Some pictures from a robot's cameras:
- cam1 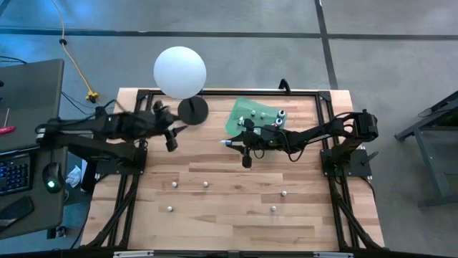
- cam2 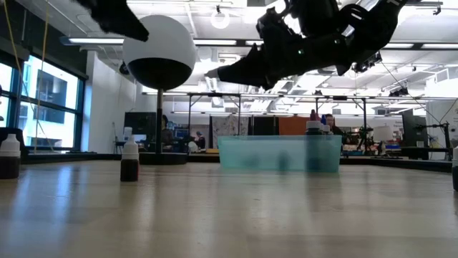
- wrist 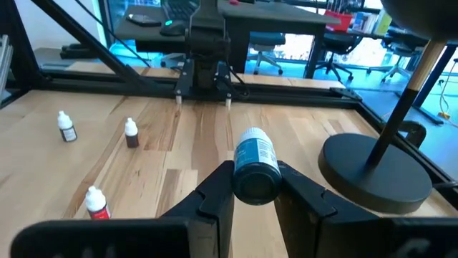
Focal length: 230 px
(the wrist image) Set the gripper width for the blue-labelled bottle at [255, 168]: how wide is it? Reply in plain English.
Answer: Something like 1.7 centimeters.
